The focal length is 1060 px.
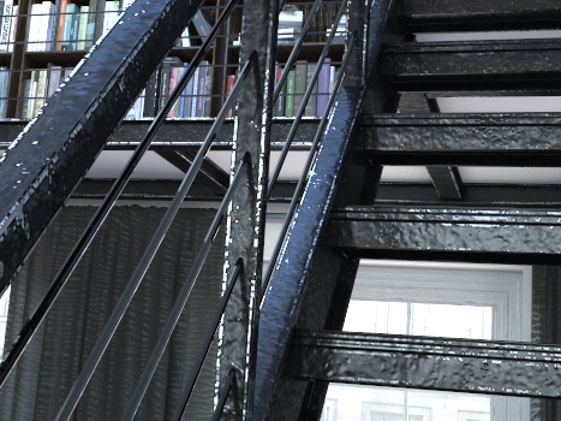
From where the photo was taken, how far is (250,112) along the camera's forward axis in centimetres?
104

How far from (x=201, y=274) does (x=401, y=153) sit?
8.54ft

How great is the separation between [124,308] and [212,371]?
11.5 ft

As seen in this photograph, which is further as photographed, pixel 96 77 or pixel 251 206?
pixel 251 206

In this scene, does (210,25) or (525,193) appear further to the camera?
(210,25)

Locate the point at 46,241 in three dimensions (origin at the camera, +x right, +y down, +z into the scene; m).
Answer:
(-0.98, 0.13, 4.42)

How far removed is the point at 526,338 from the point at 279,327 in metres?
3.03

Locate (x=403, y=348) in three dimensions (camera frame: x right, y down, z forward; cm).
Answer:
(13, 15, 117)

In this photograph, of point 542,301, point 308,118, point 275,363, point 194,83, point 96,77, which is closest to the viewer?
point 96,77

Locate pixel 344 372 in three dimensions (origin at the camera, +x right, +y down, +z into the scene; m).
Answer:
(0.07, 0.18, 1.19)

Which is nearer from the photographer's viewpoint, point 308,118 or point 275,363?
point 275,363

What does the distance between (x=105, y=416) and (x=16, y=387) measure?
1.33 ft

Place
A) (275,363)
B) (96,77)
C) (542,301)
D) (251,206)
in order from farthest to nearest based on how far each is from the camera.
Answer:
(542,301), (275,363), (251,206), (96,77)

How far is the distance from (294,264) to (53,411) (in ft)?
10.7

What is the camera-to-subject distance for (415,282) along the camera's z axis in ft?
14.0

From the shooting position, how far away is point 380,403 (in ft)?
13.9

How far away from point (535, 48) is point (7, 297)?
3411 mm

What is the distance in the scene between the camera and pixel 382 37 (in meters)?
1.74

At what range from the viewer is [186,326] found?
4244 mm

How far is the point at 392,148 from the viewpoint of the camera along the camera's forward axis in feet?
5.24

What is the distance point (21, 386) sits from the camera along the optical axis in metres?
4.29

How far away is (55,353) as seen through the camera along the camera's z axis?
4311mm

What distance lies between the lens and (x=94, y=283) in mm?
4345
